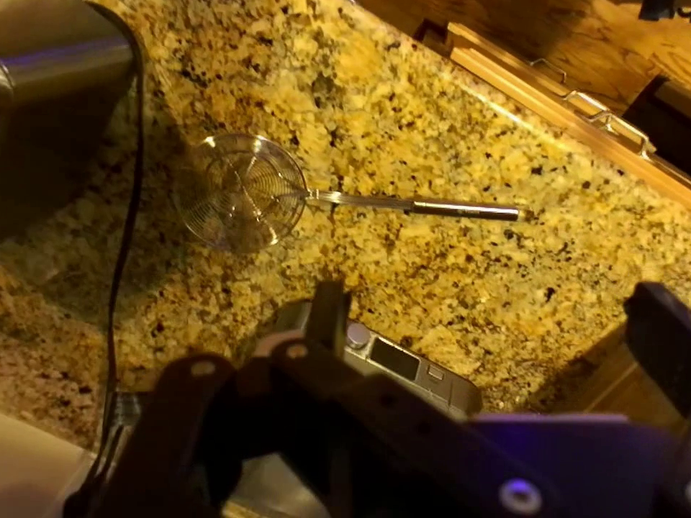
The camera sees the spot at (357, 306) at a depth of 687 mm.
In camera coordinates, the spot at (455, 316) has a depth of 668 mm.
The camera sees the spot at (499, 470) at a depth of 72 mm.
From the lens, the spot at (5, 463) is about 712 mm away.
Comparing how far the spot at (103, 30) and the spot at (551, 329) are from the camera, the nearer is the spot at (103, 30).
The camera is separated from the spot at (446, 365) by 708 mm.
